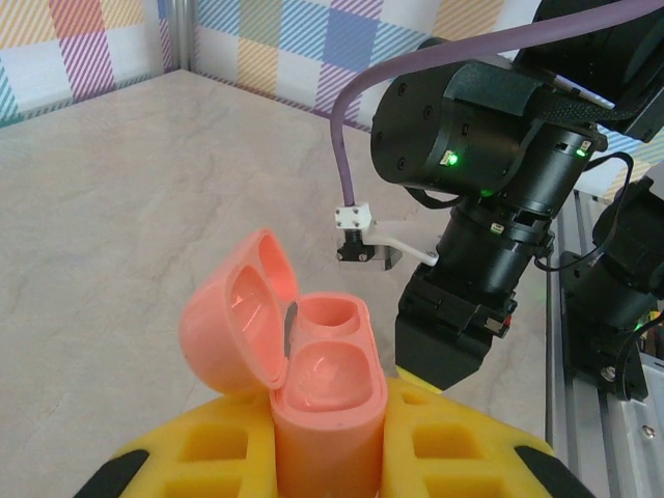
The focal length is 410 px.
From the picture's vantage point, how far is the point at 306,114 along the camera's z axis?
725 millimetres

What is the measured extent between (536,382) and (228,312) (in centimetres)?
37.8

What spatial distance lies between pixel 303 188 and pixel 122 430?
35.2 cm

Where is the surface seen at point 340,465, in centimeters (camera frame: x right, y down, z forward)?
(0.2, 3.6, 6.7)

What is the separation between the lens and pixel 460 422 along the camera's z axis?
0.07m

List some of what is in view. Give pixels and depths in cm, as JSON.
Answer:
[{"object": "salmon charging case", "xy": [324, 379], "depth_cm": 8.0}]

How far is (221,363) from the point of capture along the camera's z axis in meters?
0.06

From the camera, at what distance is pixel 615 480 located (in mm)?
305

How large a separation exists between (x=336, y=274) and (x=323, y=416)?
359 millimetres

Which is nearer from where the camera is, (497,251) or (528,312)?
(497,251)

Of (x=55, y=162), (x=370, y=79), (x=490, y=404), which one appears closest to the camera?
(x=370, y=79)

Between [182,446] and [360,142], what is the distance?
0.65 metres

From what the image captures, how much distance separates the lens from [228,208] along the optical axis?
480 mm

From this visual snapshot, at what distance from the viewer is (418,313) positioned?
0.27 m

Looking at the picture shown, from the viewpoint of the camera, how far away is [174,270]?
0.39 metres

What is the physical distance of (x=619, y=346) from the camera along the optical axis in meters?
0.39

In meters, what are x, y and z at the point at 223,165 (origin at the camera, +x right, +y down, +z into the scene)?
(-0.138, -0.115, 0.549)

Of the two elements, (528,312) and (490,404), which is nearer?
(490,404)
